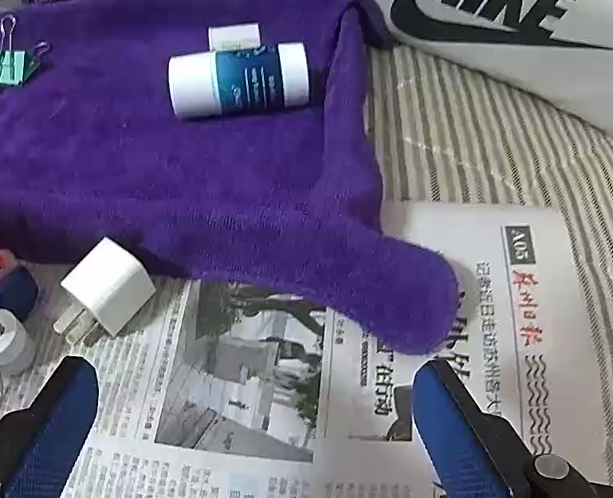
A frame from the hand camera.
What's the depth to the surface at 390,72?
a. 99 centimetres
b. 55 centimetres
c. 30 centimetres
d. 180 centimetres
c. 30 centimetres
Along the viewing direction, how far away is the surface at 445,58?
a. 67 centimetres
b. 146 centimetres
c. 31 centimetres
c. 31 centimetres
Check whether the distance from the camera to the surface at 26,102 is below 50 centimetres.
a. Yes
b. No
a. Yes
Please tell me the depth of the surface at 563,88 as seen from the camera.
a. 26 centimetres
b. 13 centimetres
a. 26 centimetres
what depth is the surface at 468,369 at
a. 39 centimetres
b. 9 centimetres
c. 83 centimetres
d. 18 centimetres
d. 18 centimetres
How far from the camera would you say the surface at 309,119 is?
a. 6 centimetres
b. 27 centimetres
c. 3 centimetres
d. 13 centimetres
b. 27 centimetres
